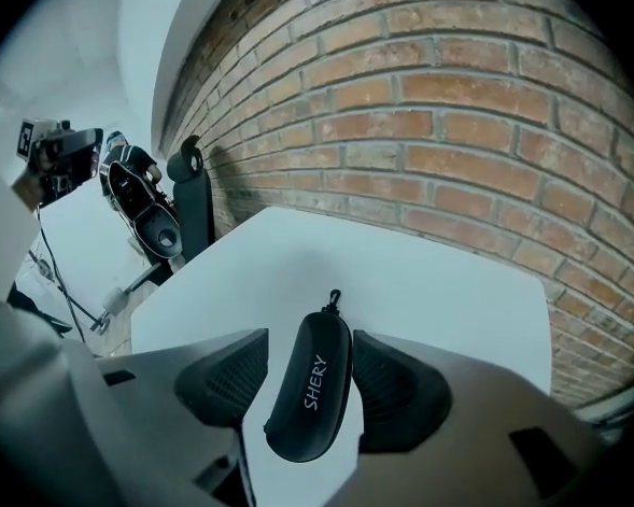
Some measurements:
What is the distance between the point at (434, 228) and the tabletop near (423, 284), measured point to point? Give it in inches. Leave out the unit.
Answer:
5.1
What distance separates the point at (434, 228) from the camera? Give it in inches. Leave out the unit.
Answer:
11.6
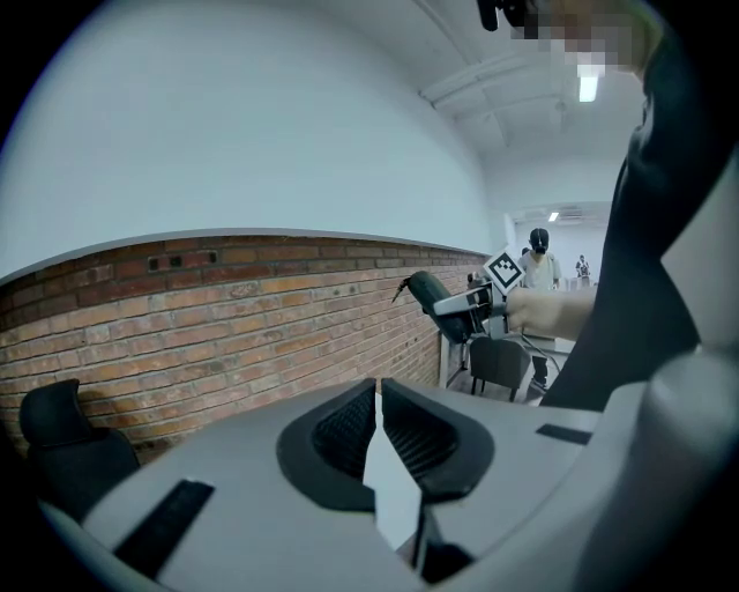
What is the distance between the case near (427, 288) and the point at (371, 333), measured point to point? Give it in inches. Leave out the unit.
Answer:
24.9
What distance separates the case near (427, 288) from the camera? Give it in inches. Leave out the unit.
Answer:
12.7
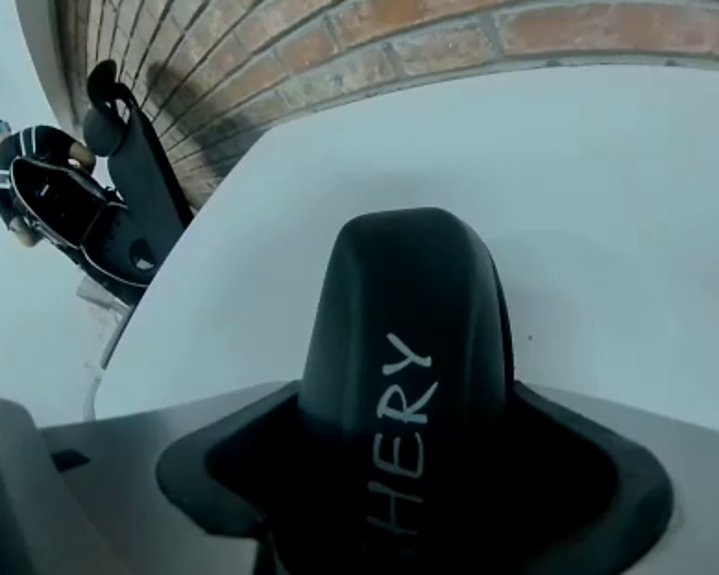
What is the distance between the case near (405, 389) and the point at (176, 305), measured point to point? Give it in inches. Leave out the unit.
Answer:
13.8
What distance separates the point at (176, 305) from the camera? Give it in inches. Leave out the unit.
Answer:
13.1
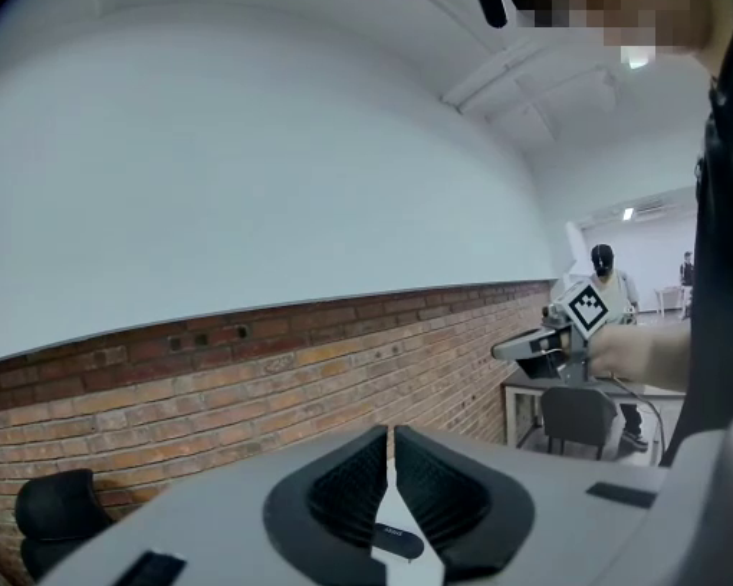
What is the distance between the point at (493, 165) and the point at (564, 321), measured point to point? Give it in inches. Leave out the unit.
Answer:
70.4
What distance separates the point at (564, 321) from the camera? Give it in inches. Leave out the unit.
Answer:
9.8
